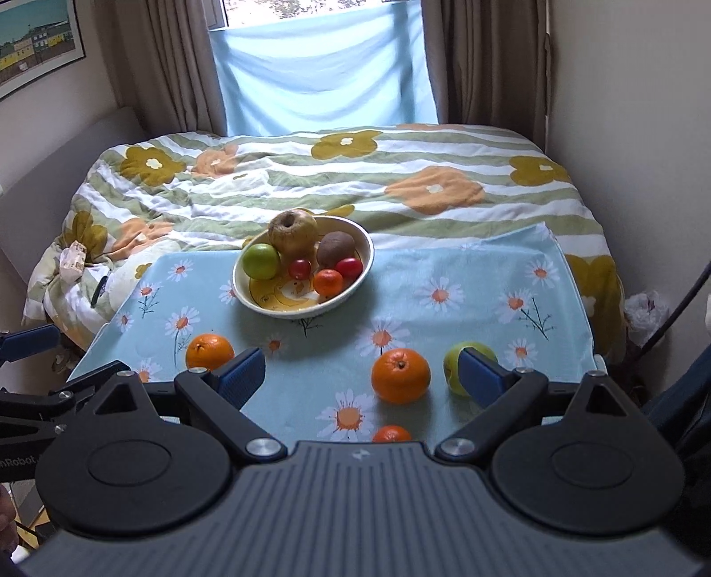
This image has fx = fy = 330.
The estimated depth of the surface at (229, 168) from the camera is 48.6 in.
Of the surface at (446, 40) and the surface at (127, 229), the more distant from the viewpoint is the surface at (446, 40).
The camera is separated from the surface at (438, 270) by 17.5 in.
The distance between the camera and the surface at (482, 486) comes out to 1.8 in.
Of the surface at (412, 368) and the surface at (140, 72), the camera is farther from the surface at (140, 72).
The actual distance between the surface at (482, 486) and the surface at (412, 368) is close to 10.2 in.
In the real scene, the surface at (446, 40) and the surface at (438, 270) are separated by 50.4 in, point to point.
